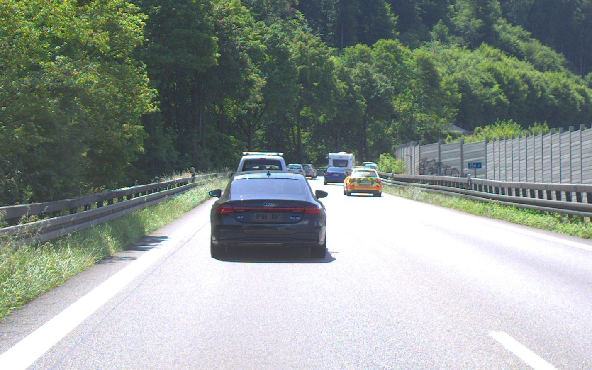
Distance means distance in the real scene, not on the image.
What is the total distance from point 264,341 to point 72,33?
14.0 metres

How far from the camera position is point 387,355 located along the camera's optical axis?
11.4 metres

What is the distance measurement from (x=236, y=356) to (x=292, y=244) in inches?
409

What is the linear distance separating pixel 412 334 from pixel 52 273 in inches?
219

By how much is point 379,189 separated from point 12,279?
2306 inches

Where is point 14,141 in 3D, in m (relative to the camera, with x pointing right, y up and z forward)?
(-4.46, 0.69, 22.51)

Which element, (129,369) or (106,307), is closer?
(129,369)

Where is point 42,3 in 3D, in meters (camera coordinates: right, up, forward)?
(-4.29, 3.05, 24.00)

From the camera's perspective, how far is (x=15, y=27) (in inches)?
917

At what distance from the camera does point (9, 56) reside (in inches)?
962

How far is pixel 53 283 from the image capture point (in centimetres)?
1653

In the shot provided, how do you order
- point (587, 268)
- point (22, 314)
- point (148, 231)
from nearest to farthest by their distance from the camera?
1. point (22, 314)
2. point (587, 268)
3. point (148, 231)

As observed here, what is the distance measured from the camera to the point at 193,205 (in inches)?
1632

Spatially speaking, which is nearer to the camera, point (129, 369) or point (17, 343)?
point (129, 369)

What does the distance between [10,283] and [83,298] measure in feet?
6.72

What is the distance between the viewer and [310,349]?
38.7ft

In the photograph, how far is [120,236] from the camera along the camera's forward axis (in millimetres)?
23871

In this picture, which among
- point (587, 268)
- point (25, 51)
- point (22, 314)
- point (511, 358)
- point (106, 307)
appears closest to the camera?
point (511, 358)

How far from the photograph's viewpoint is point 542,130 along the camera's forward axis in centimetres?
6886

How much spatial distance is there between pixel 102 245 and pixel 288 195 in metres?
2.95

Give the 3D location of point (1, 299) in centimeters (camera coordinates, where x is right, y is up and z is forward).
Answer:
(-279, -108, 1346)

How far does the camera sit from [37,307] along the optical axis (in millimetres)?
14819
